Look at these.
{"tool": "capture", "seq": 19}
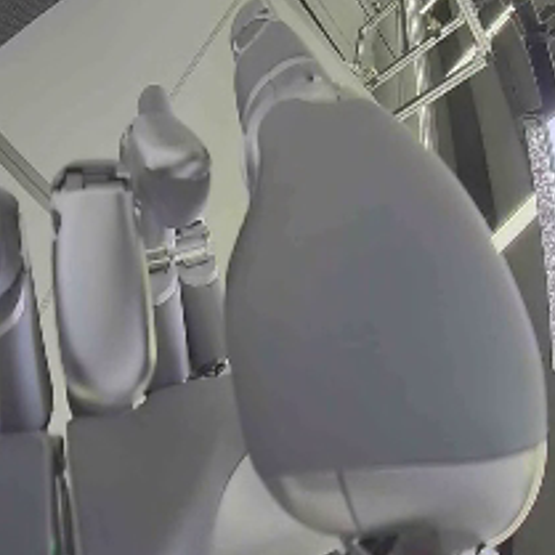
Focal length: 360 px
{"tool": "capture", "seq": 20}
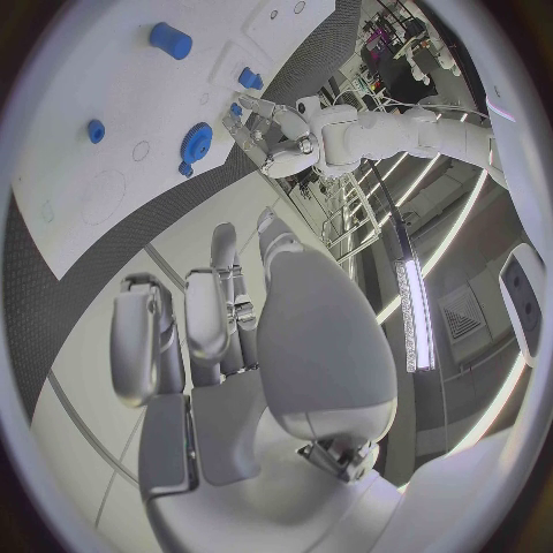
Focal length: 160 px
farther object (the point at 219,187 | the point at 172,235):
the point at 172,235
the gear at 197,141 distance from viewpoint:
19.3 centimetres
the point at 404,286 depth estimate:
48.1 centimetres
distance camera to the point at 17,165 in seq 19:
85.1 centimetres
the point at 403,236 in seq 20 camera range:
52.1 centimetres
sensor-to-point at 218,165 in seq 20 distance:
35.0 centimetres
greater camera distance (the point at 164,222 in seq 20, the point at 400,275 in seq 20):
the point at 400,275 in seq 20
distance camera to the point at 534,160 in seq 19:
52.7 centimetres
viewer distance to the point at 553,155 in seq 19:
51.3 centimetres
